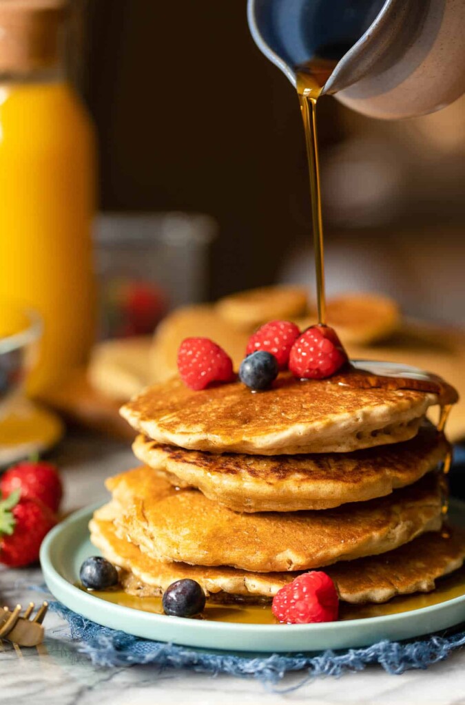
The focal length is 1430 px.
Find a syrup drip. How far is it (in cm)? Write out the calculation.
Location: (308, 110)
Edge pixels: (311, 59), (321, 323)
Size in pixels = sqrt((321 - 311)^2 + (323 - 59)^2) = 264 px
True size: about 9.8 cm
Depth = focal length * true size / size in pixels = 1430 * 9.8 / 264 = 53.1 cm
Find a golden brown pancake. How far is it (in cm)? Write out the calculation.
Location: (266, 531)
Edge pixels: (117, 522), (436, 528)
Size in pixels = sqrt((436 - 117)^2 + (528 - 522)^2) = 319 px
True size: about 11.2 cm
Depth = focal length * true size / size in pixels = 1430 * 11.2 / 319 = 50.2 cm
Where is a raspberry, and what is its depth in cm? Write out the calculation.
Location: (307, 600)
Edge pixels: (271, 609), (337, 592)
Size in pixels = sqrt((337 - 271)^2 + (609 - 592)^2) = 68 px
True size: about 2.2 cm
Depth = focal length * true size / size in pixels = 1430 * 2.2 / 68 = 46.3 cm
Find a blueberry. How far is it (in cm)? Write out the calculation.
Location: (183, 598)
Edge pixels: (163, 604), (204, 593)
Size in pixels = sqrt((204 - 163)^2 + (604 - 593)^2) = 42 px
True size: about 1.4 cm
Depth = focal length * true size / size in pixels = 1430 * 1.4 / 42 = 47.7 cm
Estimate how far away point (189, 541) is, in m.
0.50
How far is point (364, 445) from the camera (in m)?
0.50
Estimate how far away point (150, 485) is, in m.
0.54
